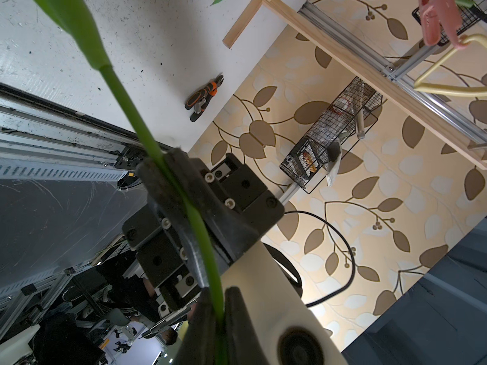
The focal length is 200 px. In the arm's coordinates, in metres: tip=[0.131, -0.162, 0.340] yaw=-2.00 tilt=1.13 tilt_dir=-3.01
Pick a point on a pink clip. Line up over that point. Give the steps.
Pink clip: at (439, 12)
Where the gripper would land: (221, 297)
Offset right in the image: about 0.308 m
Offset up in the image: about -0.054 m, ignoring height (the point only appears above the landing spot because of the viewpoint)
Image right, in the arm's axes = (cos(yaw), sin(yaw)) = (cos(-2.00), sin(-2.00)) = (-0.416, -0.909)
Image up, in the arm's axes = (-sin(yaw), cos(yaw)) = (0.909, -0.416)
Move = offset right * image right + offset up * image up = 0.308 * (-0.416, -0.909) + (-0.054) * (0.909, -0.416) = (-0.177, -0.258) m
Goal = tip + move = (0.131, -0.162) + (-0.177, -0.258) = (-0.046, -0.420) m
Distance to move = sqrt((-0.177)^2 + (-0.258)^2) = 0.313 m
Already lined up (within 0.02 m)? 0.313 >= 0.02, so no
